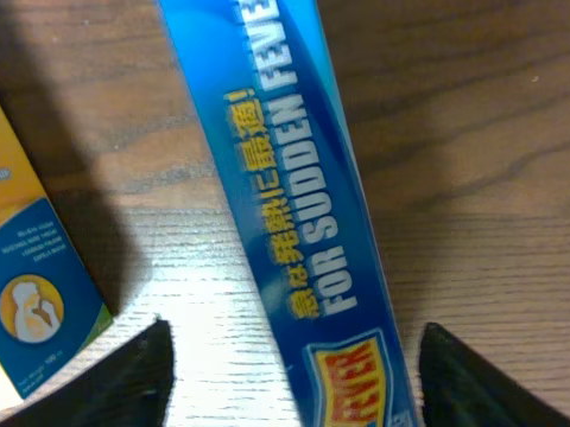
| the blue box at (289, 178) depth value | 65 mm |
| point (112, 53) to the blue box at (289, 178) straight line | 140 mm |
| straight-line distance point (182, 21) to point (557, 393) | 221 mm |
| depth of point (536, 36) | 147 mm |
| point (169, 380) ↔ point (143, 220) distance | 102 mm |
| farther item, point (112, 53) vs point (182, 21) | Point (112, 53) |
